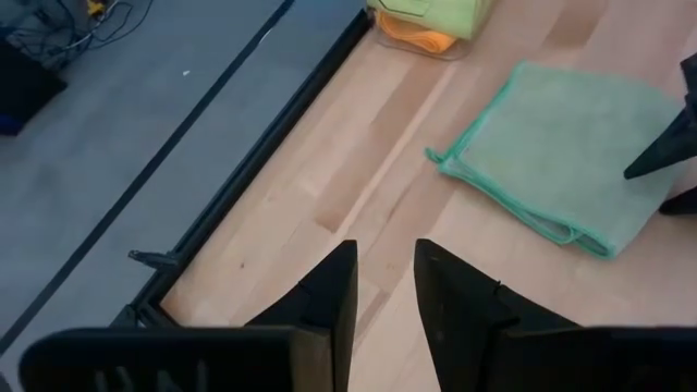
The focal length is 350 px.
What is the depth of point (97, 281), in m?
1.550
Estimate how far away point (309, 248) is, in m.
0.416
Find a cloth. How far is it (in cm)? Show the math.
Pixel: (433, 41)
Opposite edges: (377, 21), (449, 47)
Size in the image = sqrt((449 - 377)^2 + (47 - 21)^2) = 77 px
True size ≈ 11.1 cm
Distance from the camera = focal length * true size / size in the image = 350 * 11.1 / 77 = 50.5 cm
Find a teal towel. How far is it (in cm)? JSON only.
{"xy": [570, 123], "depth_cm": 39.8}
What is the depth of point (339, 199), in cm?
43.4
